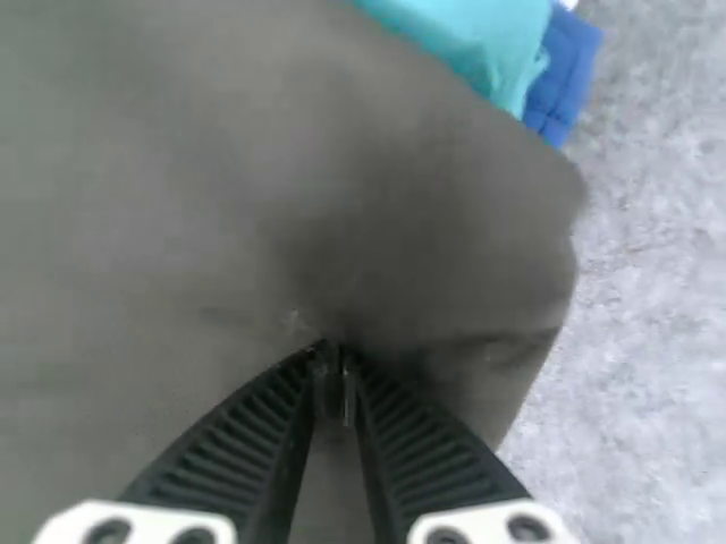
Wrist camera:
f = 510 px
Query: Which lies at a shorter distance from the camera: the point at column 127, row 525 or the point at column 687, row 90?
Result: The point at column 127, row 525
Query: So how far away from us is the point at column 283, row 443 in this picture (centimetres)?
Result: Around 9.6cm
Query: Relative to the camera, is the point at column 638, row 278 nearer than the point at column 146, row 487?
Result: No
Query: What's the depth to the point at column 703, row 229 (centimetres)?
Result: Around 18.1cm
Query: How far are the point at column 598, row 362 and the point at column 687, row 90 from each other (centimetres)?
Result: Around 9.8cm
